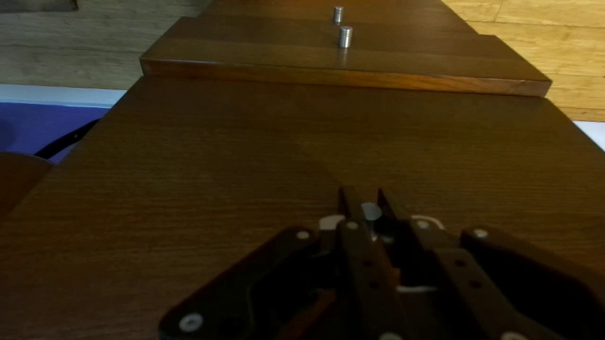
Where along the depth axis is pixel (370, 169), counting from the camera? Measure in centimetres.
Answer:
21.0
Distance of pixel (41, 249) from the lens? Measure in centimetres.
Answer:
15.3
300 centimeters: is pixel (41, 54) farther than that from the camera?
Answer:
No.
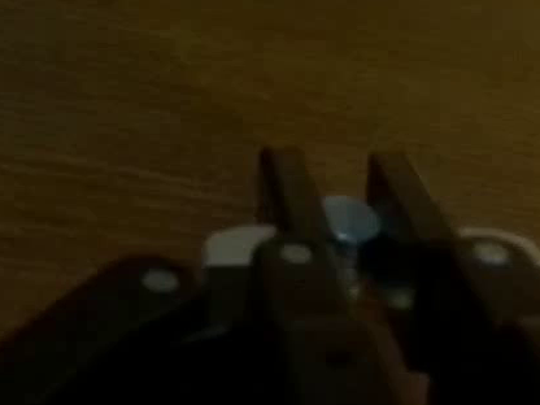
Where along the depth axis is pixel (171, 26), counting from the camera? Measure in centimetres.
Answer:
23.2
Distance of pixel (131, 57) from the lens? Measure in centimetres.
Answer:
21.8
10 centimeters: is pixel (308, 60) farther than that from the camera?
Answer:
Yes.
